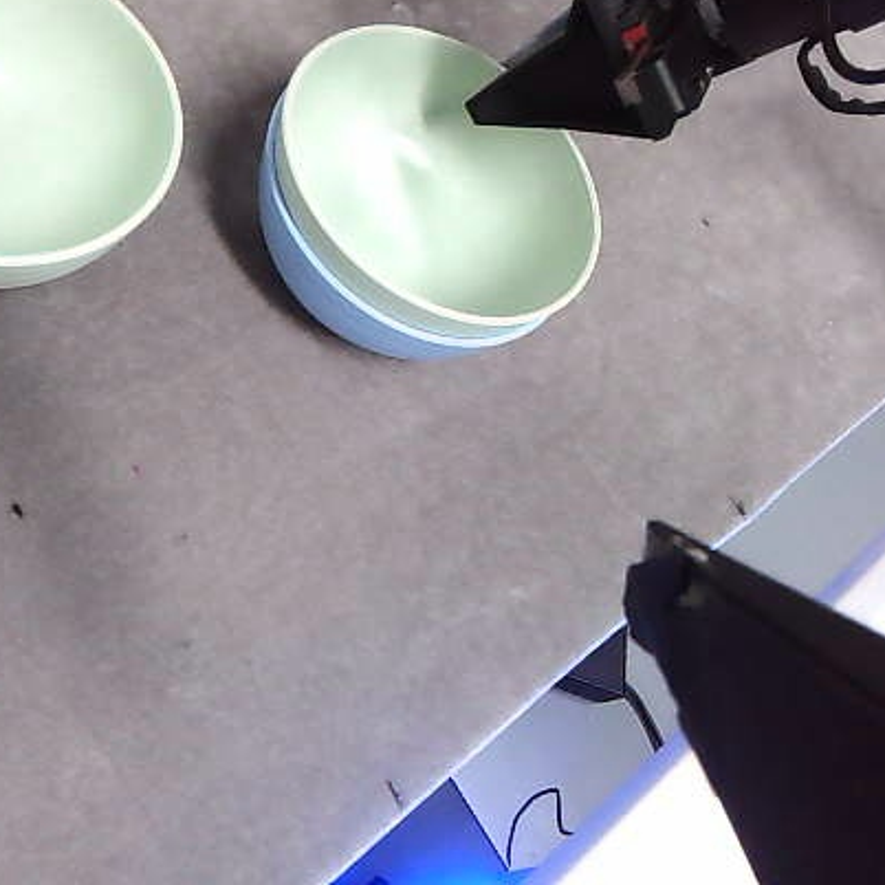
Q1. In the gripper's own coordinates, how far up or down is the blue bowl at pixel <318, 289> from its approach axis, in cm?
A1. The TCP, moving up or down in the tool frame to center on the blue bowl at pixel <318, 289>, needs to go 4 cm down.

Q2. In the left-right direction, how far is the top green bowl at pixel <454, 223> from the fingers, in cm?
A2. The left/right displacement of the top green bowl at pixel <454, 223> relative to the tool tip is 7 cm to the right.

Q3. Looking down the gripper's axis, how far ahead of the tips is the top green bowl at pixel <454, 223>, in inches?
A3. To be level with the top green bowl at pixel <454, 223>, the gripper must still advance 13 in.

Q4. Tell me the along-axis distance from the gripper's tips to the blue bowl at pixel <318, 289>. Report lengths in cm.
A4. To be level with the blue bowl at pixel <318, 289>, the gripper must still advance 26 cm.

